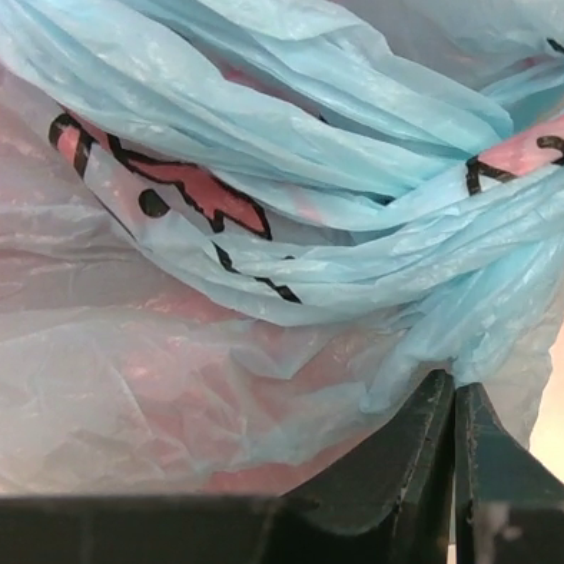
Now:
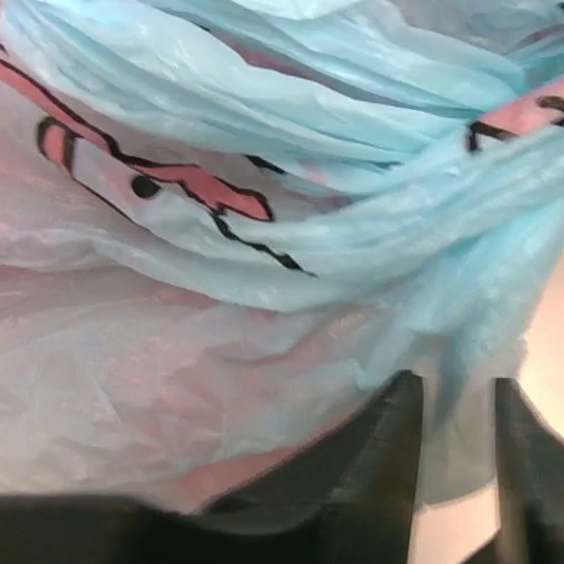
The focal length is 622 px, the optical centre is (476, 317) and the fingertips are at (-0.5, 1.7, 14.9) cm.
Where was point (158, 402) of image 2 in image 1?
[182, 398]
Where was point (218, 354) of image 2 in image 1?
[234, 357]
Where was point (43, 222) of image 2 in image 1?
[57, 199]
